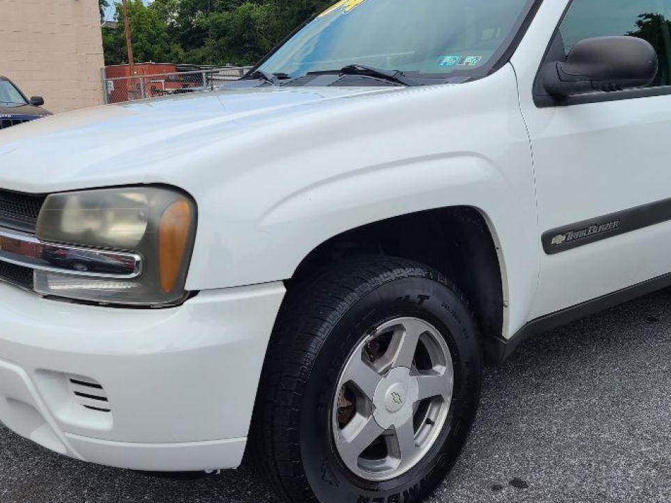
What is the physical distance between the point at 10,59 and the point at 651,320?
19.7m

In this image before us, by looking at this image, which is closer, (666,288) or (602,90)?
(602,90)

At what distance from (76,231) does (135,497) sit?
979mm

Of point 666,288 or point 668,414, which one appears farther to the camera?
point 666,288

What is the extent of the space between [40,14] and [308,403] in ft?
68.6

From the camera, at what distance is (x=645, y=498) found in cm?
221

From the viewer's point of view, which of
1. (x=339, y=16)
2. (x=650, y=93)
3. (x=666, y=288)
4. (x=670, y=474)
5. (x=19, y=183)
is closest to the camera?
(x=19, y=183)

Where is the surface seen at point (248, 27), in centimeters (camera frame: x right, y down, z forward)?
(-777, -2021, 6806)

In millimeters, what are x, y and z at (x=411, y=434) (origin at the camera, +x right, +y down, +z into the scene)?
(224, 534, 2197)

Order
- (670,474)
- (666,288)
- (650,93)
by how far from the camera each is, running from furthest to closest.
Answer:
(666,288), (650,93), (670,474)

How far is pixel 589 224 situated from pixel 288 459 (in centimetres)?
131

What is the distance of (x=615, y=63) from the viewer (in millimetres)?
2258

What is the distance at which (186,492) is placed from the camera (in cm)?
240

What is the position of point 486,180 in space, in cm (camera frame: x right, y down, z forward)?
(45, -21, 222)

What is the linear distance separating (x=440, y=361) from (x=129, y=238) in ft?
3.19

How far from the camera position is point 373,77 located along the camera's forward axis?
2588 millimetres

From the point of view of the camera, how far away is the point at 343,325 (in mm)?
1937

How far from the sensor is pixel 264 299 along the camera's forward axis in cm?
181

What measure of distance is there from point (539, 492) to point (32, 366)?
1.48 m

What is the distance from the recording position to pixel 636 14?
2870 mm

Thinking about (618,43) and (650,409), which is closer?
(618,43)

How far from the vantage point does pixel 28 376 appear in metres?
1.86

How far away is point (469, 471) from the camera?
2.42m
